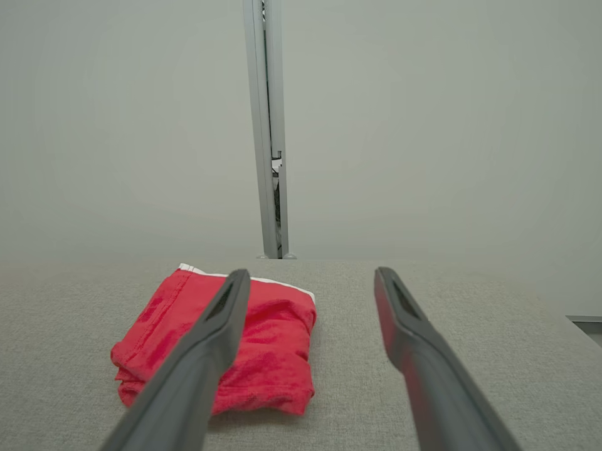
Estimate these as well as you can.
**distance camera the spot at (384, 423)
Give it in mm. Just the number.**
231

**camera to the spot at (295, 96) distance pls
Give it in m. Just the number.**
0.672

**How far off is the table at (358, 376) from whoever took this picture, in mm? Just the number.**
273

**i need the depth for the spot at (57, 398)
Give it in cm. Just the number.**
25.2

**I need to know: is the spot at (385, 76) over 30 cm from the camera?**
Yes.

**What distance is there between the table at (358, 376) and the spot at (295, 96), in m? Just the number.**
0.578

